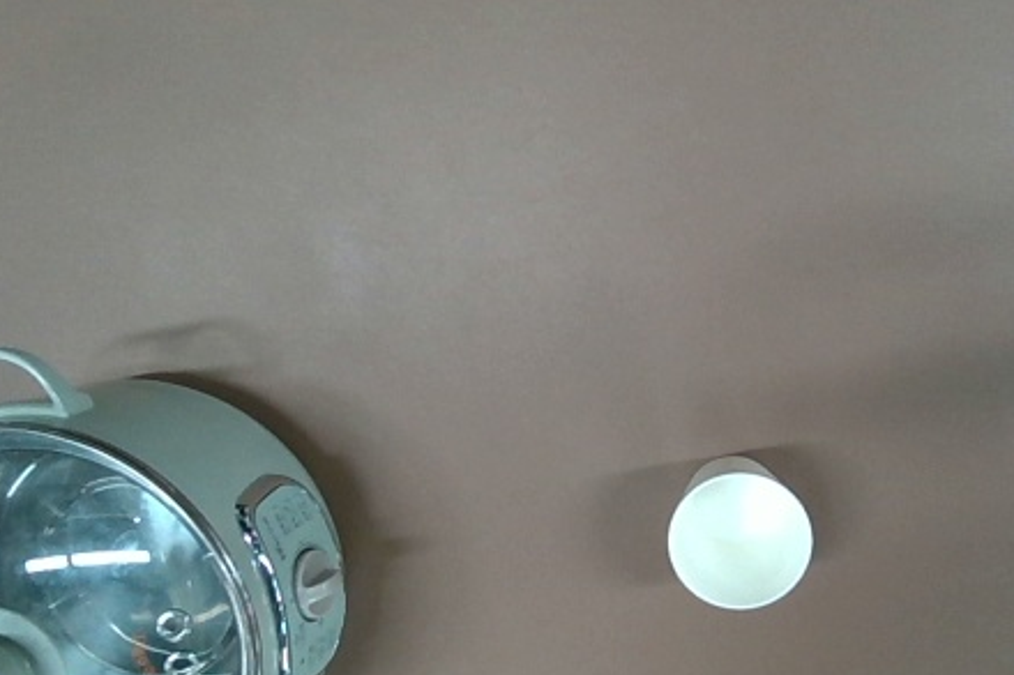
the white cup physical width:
0.079 m
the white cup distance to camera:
0.479 m
